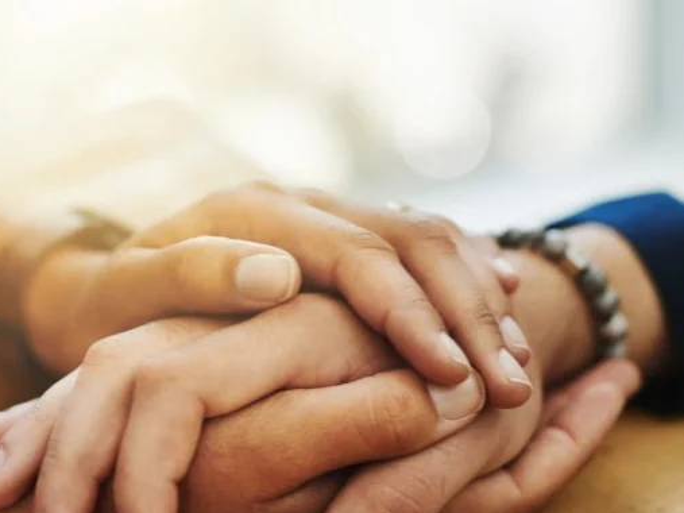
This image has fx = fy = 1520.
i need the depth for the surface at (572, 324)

48.3 centimetres

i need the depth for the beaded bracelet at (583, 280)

49.0 centimetres

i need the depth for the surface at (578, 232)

52.4 centimetres

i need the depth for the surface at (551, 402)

46.2 centimetres

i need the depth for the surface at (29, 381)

48.7 centimetres

